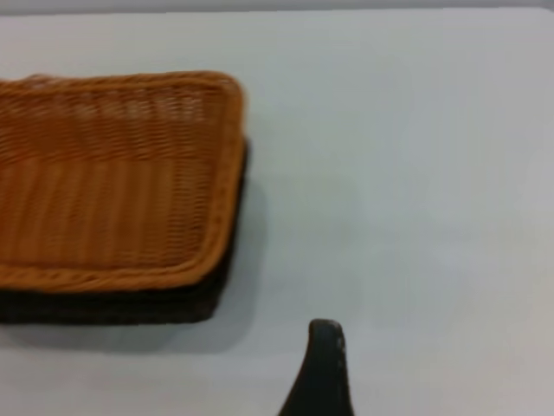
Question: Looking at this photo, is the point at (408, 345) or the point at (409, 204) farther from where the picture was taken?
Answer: the point at (409, 204)

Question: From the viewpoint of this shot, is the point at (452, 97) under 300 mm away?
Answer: no

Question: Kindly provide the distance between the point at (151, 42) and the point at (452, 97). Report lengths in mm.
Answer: 401 mm

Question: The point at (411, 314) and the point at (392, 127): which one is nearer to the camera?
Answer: the point at (411, 314)

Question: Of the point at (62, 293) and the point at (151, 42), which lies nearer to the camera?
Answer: the point at (62, 293)

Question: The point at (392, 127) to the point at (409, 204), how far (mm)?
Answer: 106 mm

